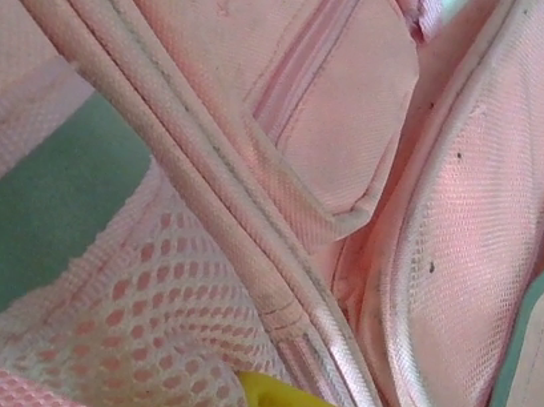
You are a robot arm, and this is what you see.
Give the depth of the spot at x=166, y=309 relative to the camera.
[1] 25mm
[2] 67mm
[3] 48mm
[4] 34mm
2
I'd like the distance from the camera to the spot at x=249, y=357.
[1] 55mm
[2] 83mm
2
I want to know how far the spot at x=99, y=374 is from the camera.
[1] 62mm
[2] 30mm
1
distance from camera to the spot at x=24, y=158?
[1] 59mm
[2] 272mm
[3] 127mm
1
Find the distance between the spot at x=29, y=135 and the camera.
[1] 60mm
[2] 123mm
1
Has the spot at x=161, y=365 got more than 40mm of space between it and the camera?
[1] No
[2] Yes
2
Depth estimate for the spot at x=0, y=329, please.
[1] 31mm
[2] 57mm
[3] 17mm
2
